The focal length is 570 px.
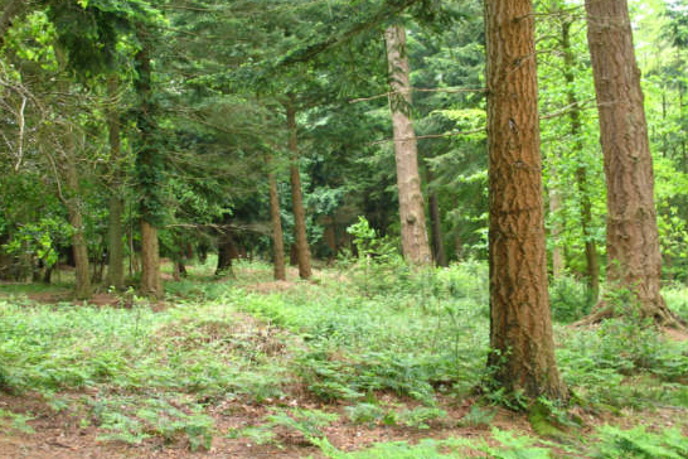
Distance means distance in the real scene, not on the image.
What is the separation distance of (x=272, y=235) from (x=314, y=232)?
995 centimetres

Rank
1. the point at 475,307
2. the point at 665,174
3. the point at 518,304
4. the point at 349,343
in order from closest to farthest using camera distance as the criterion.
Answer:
the point at 518,304
the point at 349,343
the point at 475,307
the point at 665,174

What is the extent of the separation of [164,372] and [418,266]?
884cm

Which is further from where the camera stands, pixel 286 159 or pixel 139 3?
pixel 286 159

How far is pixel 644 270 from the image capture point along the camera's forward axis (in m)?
8.77

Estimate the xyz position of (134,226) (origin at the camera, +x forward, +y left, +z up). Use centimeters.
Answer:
(1758, 666, 10)

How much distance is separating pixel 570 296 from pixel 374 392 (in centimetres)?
709

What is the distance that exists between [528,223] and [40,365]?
5.48 meters

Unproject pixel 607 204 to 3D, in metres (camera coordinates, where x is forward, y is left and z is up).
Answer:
(9.10, -4.03, 0.39)

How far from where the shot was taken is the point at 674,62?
25.8 metres

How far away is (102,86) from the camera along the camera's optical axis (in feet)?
29.5

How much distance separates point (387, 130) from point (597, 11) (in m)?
15.9

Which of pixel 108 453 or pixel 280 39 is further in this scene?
pixel 280 39

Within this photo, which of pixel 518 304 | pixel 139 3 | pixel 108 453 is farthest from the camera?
pixel 139 3

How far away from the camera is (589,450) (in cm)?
426

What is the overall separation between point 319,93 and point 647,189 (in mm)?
10930

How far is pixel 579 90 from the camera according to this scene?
1177 centimetres

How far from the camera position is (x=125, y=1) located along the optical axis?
851cm

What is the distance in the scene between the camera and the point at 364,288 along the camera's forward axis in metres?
13.8

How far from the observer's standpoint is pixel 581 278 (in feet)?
58.4

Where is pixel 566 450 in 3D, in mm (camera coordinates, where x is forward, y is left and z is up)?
(4499, -1655, -1654)

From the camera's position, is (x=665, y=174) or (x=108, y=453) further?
(x=665, y=174)

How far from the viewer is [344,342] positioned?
7799 millimetres
